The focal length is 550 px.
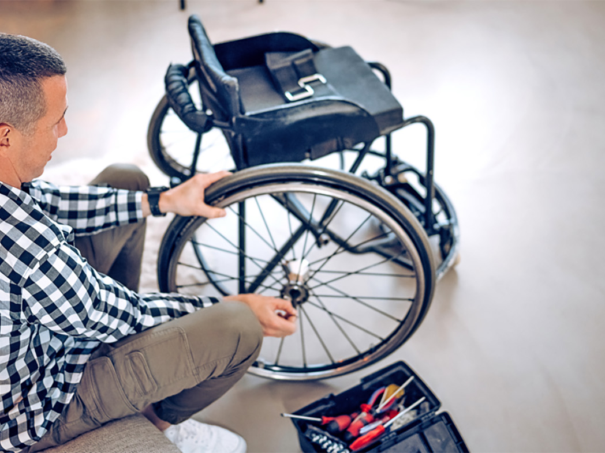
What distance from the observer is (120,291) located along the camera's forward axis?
115 centimetres

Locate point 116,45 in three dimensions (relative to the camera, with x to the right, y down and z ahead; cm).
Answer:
(-99, -97, 291)

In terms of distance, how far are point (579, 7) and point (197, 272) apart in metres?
2.71

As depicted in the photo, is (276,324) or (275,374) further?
(275,374)

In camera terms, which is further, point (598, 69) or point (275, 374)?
point (598, 69)

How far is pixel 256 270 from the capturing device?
1985 millimetres

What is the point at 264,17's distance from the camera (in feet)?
10.3

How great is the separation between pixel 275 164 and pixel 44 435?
76cm

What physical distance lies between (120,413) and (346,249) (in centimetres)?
78

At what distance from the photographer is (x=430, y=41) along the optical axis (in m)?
3.01

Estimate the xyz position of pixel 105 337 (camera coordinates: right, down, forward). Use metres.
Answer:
(-0.41, 0.23, 1.14)

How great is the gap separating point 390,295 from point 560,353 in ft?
1.81

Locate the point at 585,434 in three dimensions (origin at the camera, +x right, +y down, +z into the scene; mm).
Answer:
(786, 580, 1579)

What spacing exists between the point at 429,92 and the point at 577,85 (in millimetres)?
705

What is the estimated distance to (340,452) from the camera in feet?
4.53

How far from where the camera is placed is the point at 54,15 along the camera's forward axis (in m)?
3.03

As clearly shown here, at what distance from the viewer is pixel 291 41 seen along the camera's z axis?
1.66 m

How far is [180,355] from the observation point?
1.19 m

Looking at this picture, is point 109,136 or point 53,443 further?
point 109,136

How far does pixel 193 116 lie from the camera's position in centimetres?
143

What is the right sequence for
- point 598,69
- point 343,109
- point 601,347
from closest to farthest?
point 343,109
point 601,347
point 598,69

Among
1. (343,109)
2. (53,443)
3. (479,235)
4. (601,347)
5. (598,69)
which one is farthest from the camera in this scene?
(598,69)

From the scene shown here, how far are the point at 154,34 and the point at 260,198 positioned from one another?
1348 mm
